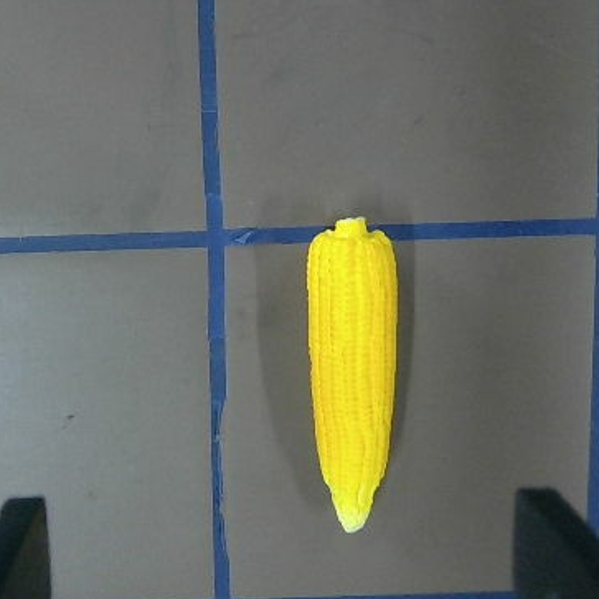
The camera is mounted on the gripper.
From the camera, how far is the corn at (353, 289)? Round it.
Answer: 0.42 m
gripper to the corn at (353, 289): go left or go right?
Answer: right
